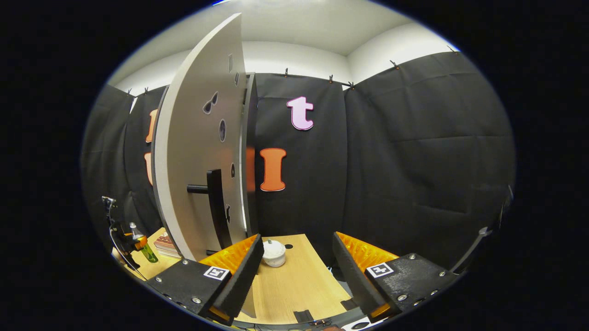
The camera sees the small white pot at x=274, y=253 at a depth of 7.9in.
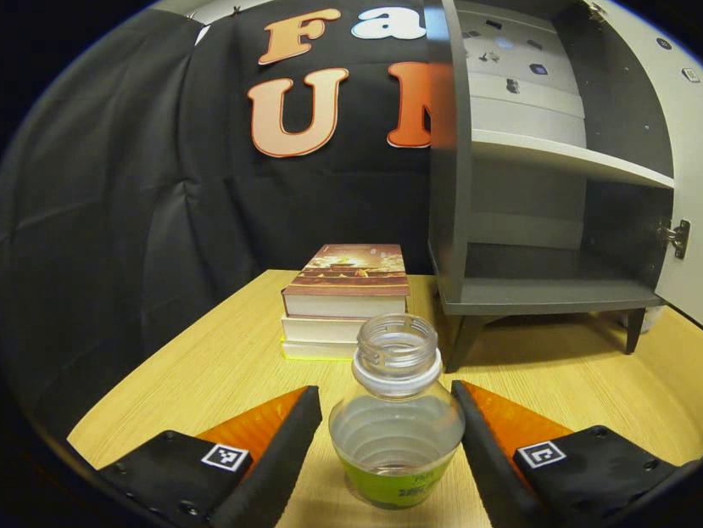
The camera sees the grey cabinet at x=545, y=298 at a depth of 10.6in.
